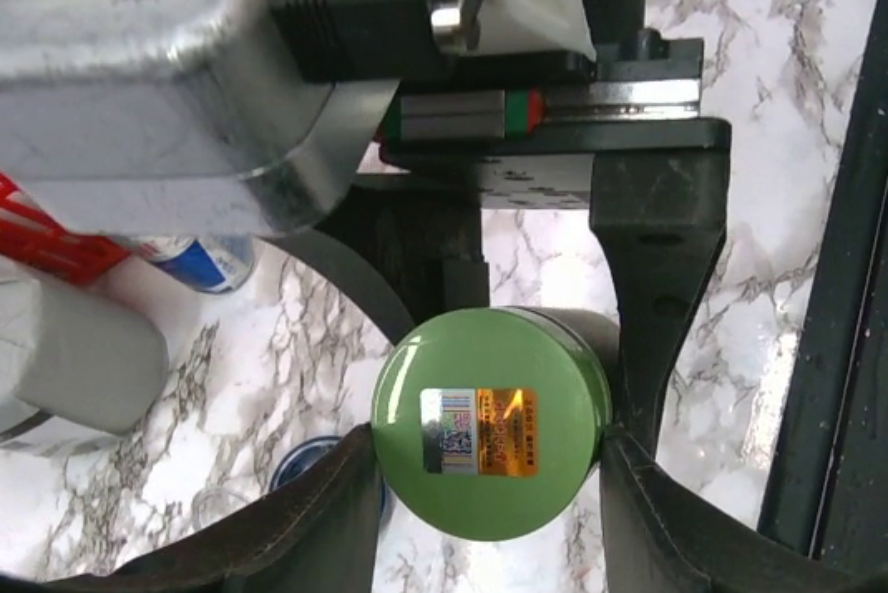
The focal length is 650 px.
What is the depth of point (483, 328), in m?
0.13
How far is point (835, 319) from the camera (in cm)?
40.7
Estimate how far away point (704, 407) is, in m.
0.40
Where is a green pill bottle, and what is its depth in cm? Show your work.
Location: (490, 414)
Opposite edges: (486, 541), (496, 308)
Size in the image = sqrt((496 - 486)^2 + (541 - 308)^2) = 233 px
Real size: about 4.9 cm
Distance = focal length * real size / size in the image = 650 * 4.9 / 233 = 13.7 cm
